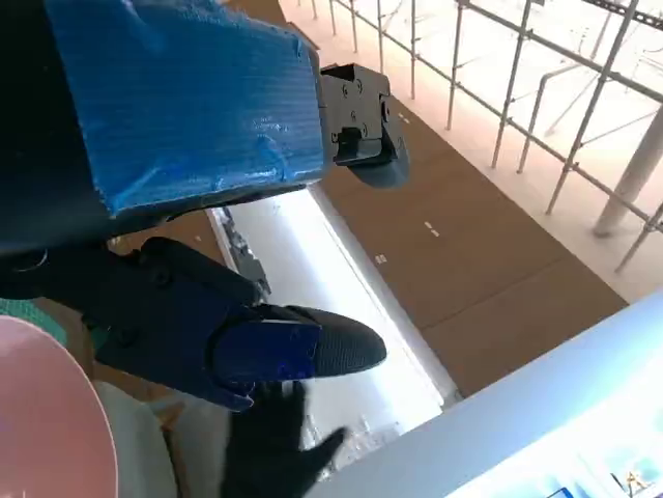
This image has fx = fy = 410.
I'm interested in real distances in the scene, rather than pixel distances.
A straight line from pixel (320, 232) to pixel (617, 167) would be 1.91 m long.
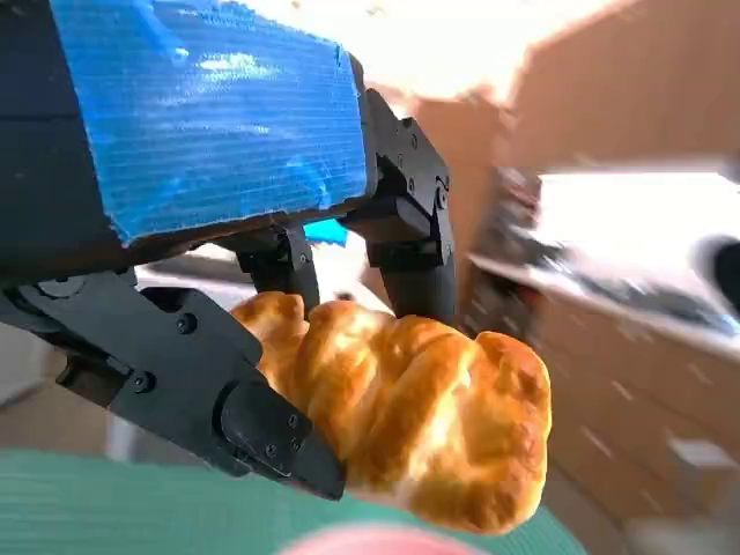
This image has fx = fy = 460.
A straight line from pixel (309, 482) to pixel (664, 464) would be 1.86 m long.
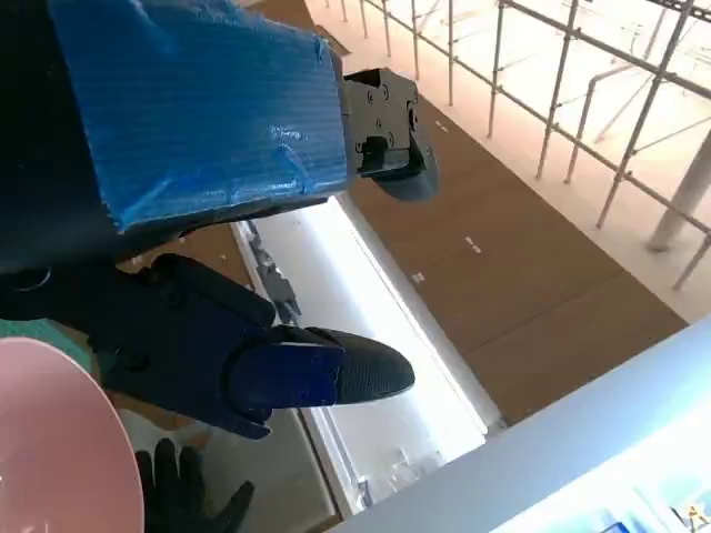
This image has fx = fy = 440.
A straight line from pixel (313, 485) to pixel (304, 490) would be 0.04 m long.
